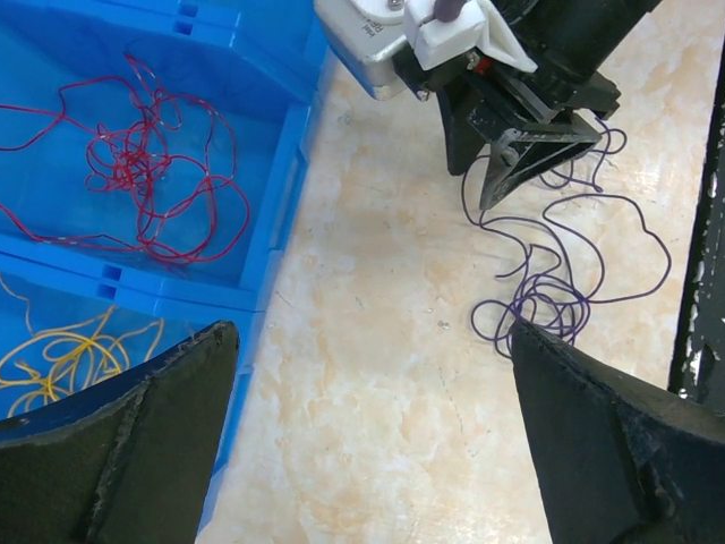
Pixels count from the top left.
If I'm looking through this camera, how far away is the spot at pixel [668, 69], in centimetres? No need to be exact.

36cm.

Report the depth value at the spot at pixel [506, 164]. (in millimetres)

The spot at pixel [506, 164] sits about 244mm away.

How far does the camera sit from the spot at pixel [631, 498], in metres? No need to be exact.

The spot at pixel [631, 498] sits about 0.08m away.

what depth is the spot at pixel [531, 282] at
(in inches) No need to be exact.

It's 14in away.

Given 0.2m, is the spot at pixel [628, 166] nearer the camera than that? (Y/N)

N

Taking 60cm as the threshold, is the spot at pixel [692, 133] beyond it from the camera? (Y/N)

N

